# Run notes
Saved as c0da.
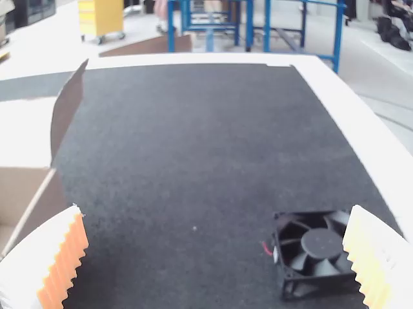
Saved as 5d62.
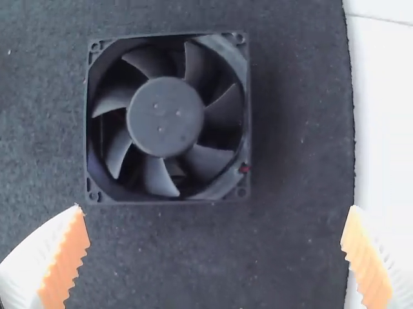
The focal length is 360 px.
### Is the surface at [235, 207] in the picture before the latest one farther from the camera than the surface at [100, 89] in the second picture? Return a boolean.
True

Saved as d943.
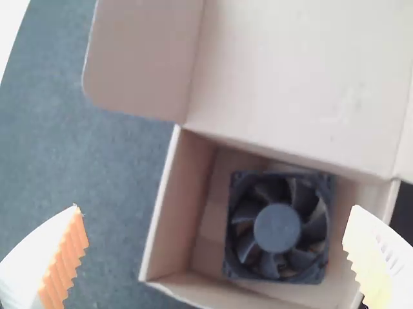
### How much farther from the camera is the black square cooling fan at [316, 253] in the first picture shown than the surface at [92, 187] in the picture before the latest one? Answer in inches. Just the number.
4.5

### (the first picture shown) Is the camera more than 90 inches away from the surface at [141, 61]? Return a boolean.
False

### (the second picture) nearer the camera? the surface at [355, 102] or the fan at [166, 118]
fan at [166, 118]

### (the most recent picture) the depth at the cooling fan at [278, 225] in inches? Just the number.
11.0

